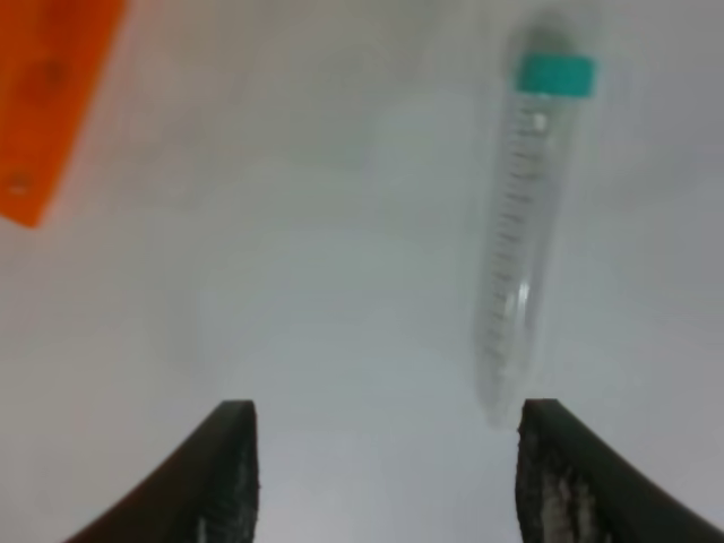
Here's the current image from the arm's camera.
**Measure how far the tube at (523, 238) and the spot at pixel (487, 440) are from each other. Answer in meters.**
0.073

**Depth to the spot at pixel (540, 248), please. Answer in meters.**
0.224

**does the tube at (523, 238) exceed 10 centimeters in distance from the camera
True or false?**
True

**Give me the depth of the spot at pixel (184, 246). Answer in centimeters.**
22.5

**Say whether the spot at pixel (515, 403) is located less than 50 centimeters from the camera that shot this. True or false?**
True

